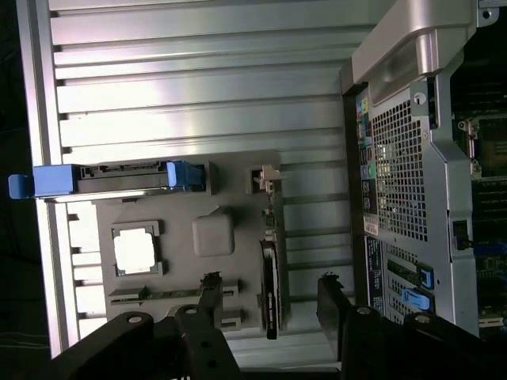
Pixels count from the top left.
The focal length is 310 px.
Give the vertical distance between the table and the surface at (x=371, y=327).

279mm.

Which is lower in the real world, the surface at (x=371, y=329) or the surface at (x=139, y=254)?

The surface at (x=139, y=254).

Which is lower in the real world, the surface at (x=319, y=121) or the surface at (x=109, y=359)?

The surface at (x=319, y=121).

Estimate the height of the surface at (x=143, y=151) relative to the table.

0mm.

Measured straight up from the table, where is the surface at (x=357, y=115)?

17mm.

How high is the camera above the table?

370mm.

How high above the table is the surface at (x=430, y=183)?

148mm.

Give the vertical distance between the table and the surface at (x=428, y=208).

143mm.

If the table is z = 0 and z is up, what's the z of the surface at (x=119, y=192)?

154mm.

